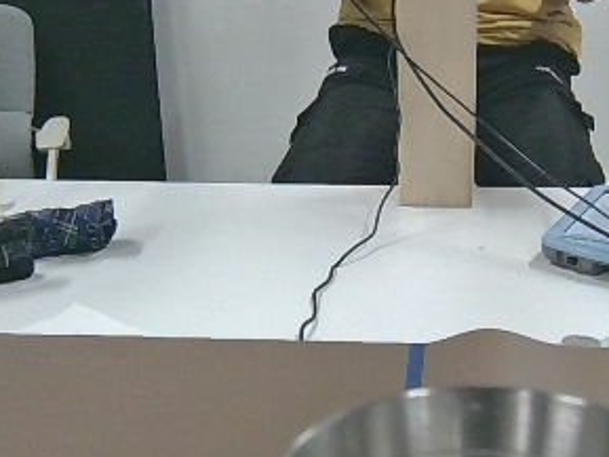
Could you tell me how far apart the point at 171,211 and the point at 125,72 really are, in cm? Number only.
122.6
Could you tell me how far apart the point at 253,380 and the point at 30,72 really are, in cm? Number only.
191.7
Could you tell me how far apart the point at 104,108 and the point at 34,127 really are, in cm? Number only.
17.1
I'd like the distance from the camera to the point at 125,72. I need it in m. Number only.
2.403
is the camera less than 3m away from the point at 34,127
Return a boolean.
true
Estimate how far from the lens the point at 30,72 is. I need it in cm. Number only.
236.5
